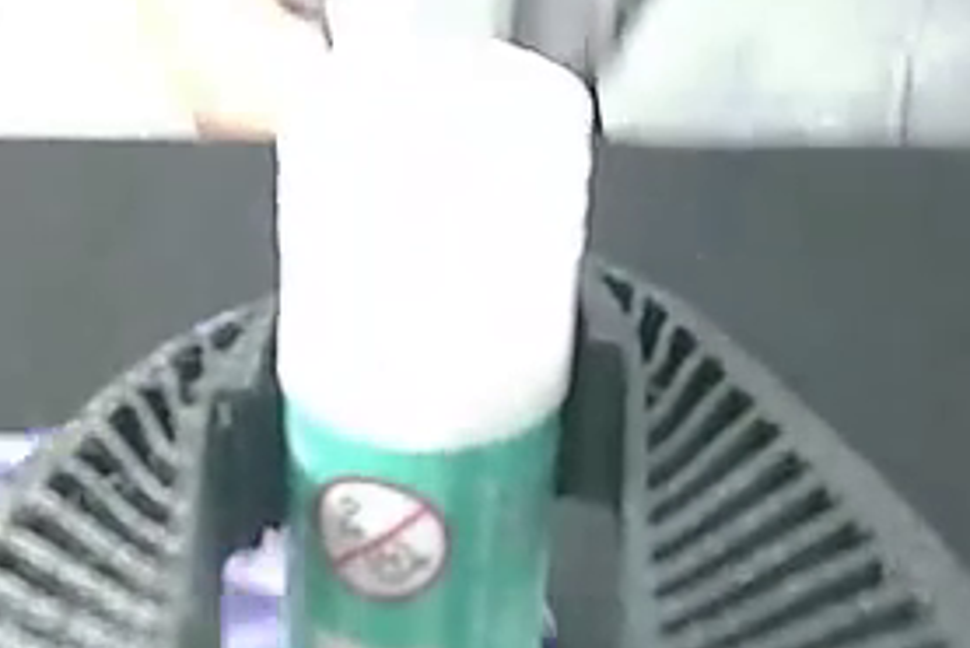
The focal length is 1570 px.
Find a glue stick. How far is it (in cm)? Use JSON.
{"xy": [432, 159], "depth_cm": 10.4}
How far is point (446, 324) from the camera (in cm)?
10.9
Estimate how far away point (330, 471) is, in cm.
11.6
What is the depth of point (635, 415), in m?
0.112
